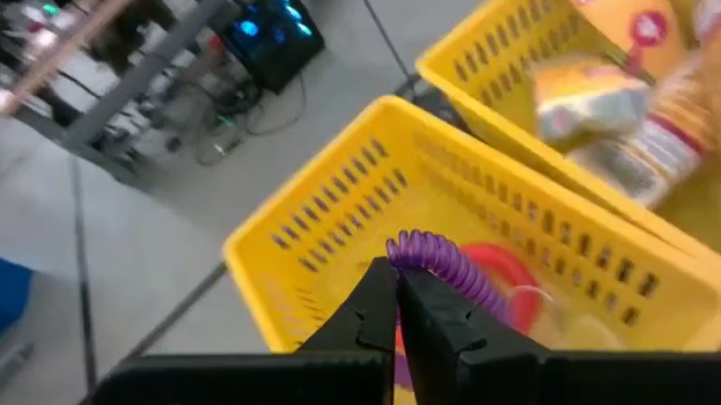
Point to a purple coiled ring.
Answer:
(434, 263)

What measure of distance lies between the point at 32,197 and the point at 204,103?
2.028m

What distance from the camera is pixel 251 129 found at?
7.340ft

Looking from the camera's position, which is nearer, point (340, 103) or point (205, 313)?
point (205, 313)

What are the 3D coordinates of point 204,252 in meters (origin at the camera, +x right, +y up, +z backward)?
(-0.784, -0.253, -1.876)

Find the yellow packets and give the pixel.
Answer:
(590, 91)

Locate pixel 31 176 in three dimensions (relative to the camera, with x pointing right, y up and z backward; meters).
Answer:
(-3.170, 0.251, -3.587)

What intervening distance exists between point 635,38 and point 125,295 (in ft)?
7.798

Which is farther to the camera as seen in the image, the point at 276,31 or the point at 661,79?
the point at 276,31

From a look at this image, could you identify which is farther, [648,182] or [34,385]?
[34,385]

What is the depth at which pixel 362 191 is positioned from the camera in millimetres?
198

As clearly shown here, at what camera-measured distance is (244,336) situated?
1.498m

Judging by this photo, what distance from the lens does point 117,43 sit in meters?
2.312

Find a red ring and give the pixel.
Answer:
[498, 272]

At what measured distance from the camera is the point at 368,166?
19.3 cm

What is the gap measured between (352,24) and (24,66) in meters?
1.789

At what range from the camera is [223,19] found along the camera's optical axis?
207.5 cm

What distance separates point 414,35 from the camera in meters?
1.961

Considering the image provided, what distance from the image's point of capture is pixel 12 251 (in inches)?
115.33

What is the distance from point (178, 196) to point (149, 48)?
0.906m
